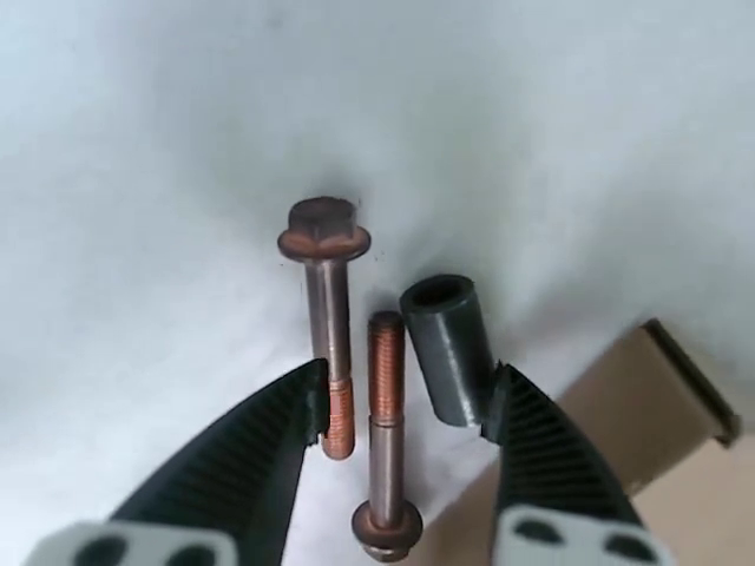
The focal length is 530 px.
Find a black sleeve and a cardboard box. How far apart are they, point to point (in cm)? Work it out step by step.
Black sleeve: at (448, 347), depth ≈ 12.8 cm
Cardboard box: at (643, 382), depth ≈ 13.8 cm
Offset in the image plane ≈ 5.2 cm
Depth offset = 13.8 - 12.8 = 1.0 cm
Total distance = sqrt(offset in the image plane^2 + depth offset^2) = sqrt(5.2^2 + 1.0^2) = 5.3 cm
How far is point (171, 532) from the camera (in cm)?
7.5
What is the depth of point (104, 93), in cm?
11.5
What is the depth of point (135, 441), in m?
0.17
